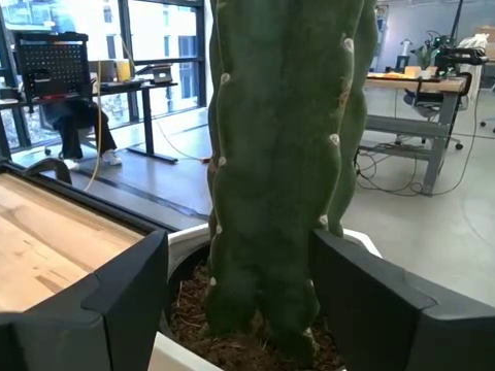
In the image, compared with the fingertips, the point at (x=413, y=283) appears lower.
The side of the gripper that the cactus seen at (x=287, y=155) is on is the right.
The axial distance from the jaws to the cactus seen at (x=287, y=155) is 3.3 cm.
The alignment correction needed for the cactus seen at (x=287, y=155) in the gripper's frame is 2.1 cm to the right and 2.1 cm up.
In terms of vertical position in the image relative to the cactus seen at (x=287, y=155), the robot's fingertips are further down.
